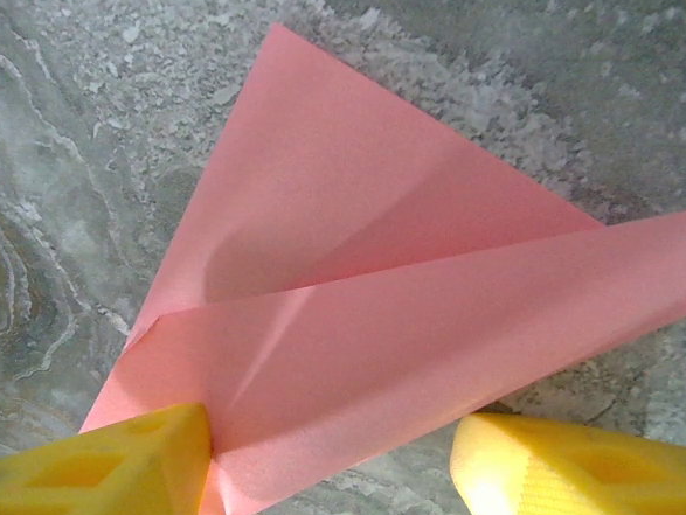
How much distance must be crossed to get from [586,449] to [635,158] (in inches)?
1.80

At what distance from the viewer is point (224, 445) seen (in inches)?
3.72

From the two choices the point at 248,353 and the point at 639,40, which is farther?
the point at 248,353

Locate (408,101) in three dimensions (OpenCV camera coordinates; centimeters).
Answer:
(1.1, -2.6, 7.7)

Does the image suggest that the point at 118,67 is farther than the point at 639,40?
Yes

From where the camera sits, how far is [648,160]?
0.07 meters

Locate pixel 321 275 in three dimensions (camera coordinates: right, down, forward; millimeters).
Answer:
(-4, 3, 86)

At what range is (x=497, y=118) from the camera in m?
0.07

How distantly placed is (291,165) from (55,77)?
5.6 centimetres

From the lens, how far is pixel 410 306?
7.9cm

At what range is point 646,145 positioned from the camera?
0.226ft

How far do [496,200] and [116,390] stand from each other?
91 mm

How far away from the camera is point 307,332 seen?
0.284 ft

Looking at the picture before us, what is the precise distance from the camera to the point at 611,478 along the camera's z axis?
2.76 inches

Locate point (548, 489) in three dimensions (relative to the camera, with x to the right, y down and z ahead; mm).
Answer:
(30, 34, 66)

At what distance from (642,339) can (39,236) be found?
0.13 m

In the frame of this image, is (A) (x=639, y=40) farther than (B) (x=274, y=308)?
No

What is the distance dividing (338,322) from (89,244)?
6.1 cm

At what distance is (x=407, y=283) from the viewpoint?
80mm

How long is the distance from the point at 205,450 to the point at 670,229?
0.09m

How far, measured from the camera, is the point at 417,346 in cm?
7.9
